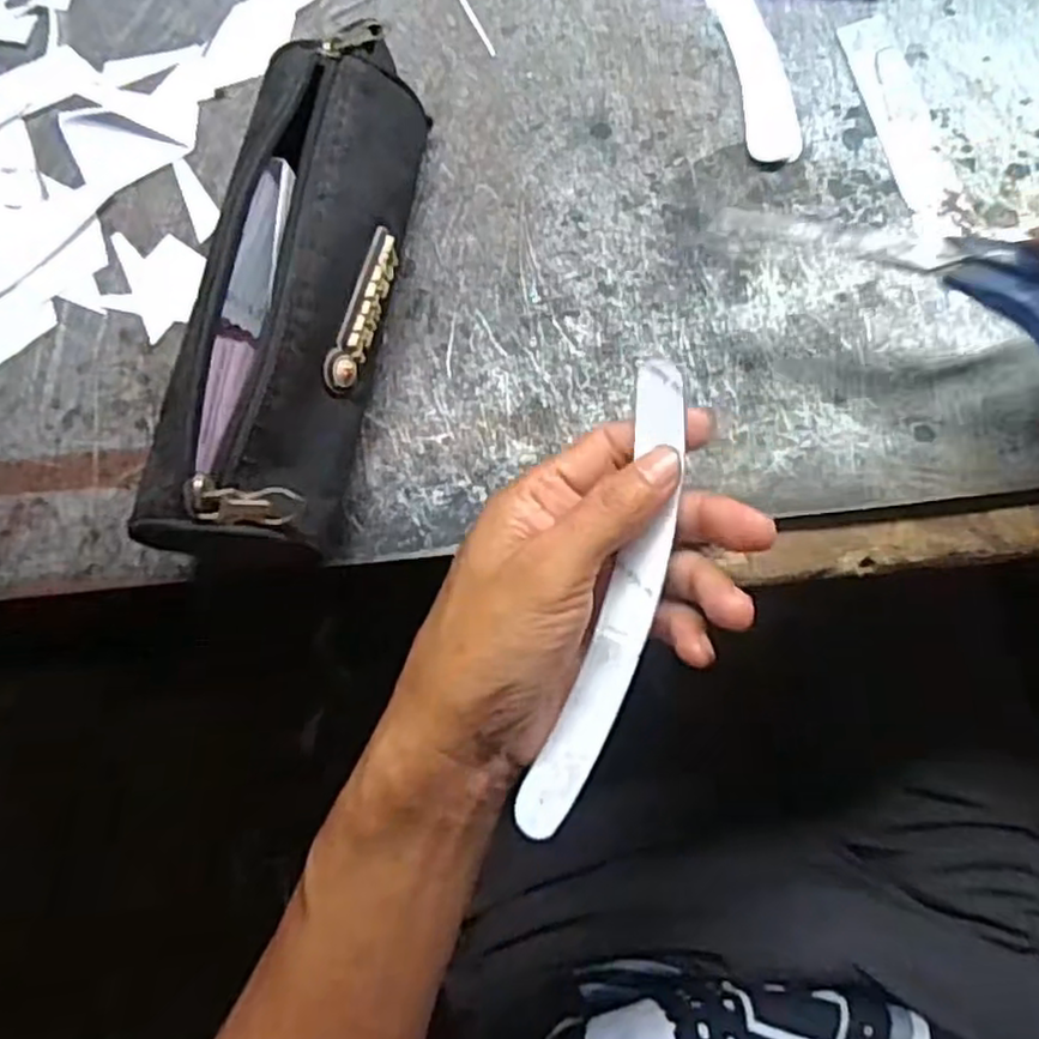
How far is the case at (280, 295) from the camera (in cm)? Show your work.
Opposite edges: (372, 21), (212, 572)
Physical span ~ 23.6 cm
Span in pixels = sqrt((372 - 212)**2 + (572 - 21)**2) = 574 px
Focal length ~ 820 px
Distance from the camera = focal length * physical span / span in pixels = 820 * 23.6 / 574 = 33.7 cm
